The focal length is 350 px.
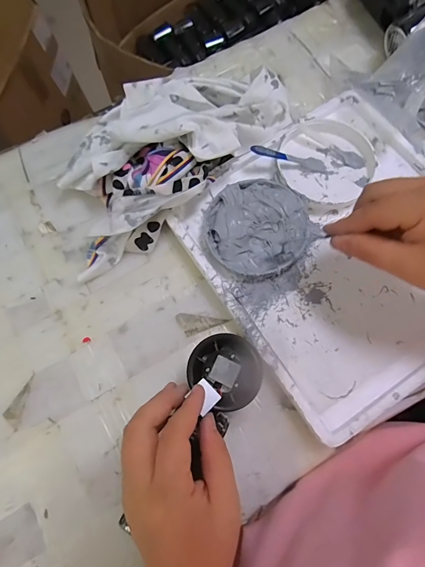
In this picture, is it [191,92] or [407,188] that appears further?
[191,92]

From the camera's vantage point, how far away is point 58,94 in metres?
0.966

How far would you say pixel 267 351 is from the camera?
0.309 metres

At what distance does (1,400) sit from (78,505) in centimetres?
11.5

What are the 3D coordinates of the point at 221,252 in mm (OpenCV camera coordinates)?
(9, -30, 336)

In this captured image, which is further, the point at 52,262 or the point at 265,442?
the point at 52,262

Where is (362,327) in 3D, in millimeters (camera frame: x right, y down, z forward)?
(136, 40, 316)

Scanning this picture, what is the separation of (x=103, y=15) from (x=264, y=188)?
685 mm

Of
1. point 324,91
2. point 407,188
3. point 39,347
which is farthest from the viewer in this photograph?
point 324,91

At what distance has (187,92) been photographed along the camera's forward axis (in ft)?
1.184

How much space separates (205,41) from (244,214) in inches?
28.32

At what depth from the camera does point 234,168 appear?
364 millimetres

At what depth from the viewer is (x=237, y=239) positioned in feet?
1.099

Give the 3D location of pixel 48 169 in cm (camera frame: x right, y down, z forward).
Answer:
(-18.2, -12.6, 38.8)

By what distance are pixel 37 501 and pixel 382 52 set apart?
59.3 centimetres

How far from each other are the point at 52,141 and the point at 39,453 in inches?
12.75

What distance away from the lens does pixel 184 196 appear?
0.326 metres

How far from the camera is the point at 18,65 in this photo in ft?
2.668

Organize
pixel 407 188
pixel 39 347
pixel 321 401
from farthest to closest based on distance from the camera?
pixel 39 347
pixel 321 401
pixel 407 188

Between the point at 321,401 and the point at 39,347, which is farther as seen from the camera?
the point at 39,347

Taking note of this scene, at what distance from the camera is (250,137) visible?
351 millimetres

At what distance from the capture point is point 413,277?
240 millimetres

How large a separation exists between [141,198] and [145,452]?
21.5cm
